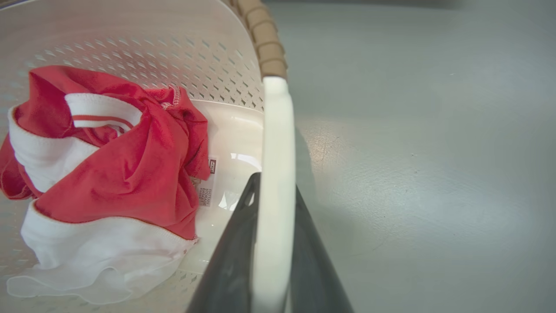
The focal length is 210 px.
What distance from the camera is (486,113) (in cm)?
18.4

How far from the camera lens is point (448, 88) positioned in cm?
18.9

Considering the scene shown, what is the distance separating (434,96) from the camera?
0.19 metres

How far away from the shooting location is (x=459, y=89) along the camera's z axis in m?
0.19

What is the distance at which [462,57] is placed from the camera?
189 millimetres

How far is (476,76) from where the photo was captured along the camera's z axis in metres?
0.19

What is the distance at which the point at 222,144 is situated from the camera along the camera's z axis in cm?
20.1

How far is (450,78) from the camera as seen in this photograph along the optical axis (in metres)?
0.19
